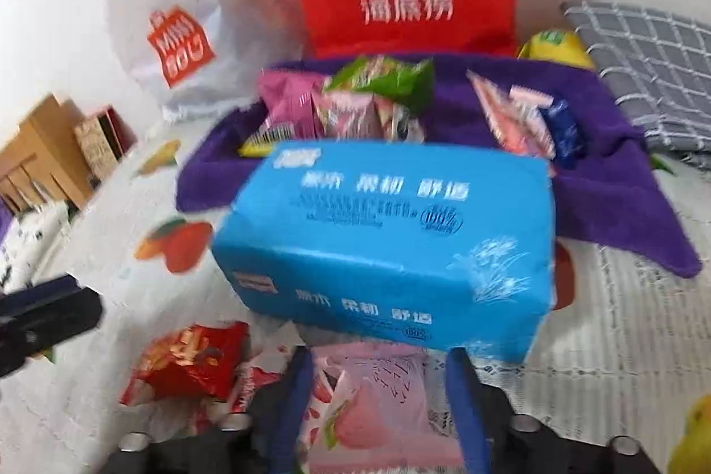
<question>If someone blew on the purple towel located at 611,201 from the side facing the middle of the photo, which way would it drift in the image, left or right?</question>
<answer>right</answer>
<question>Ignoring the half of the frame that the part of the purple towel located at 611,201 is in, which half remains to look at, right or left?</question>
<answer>left</answer>
